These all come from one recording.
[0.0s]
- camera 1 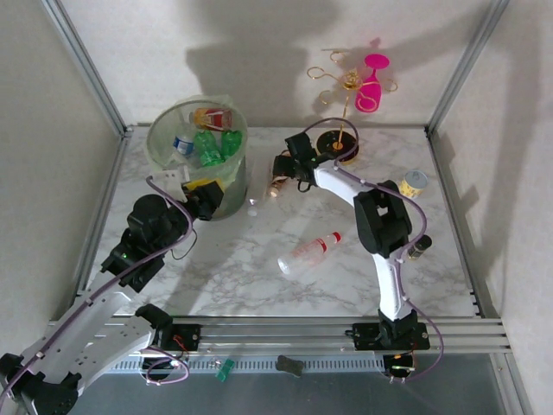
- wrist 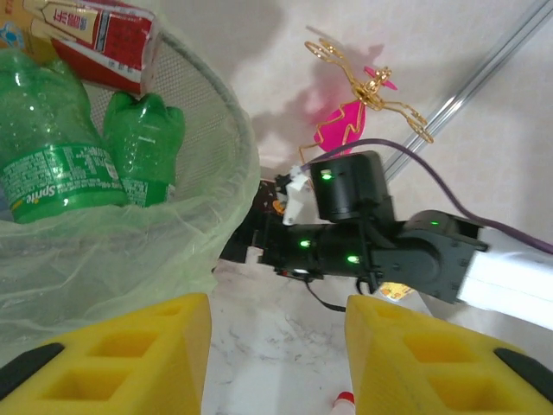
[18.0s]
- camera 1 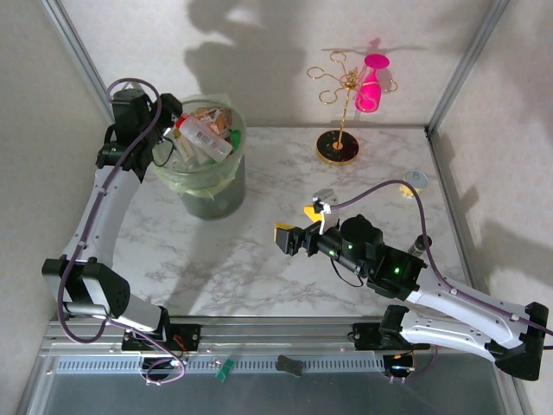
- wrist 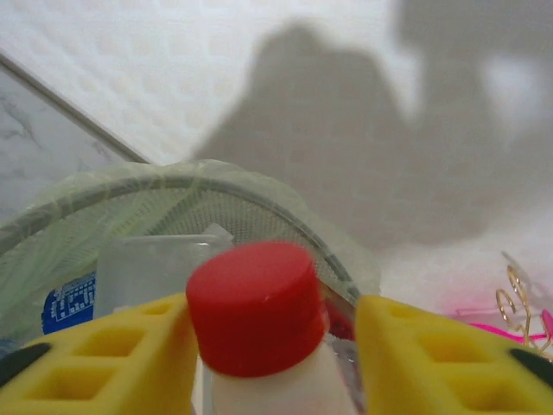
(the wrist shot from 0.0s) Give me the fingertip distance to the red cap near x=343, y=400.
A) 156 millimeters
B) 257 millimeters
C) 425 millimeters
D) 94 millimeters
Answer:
C)
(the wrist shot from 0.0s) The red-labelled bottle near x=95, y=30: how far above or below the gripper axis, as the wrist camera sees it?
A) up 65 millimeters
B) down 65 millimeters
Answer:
A)
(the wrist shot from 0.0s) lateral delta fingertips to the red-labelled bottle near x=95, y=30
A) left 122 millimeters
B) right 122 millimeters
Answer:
A)
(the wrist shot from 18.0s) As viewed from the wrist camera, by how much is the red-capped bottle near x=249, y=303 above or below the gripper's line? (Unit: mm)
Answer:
up 14 millimeters
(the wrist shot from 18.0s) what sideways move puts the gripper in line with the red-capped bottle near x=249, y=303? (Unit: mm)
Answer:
left 7 millimeters
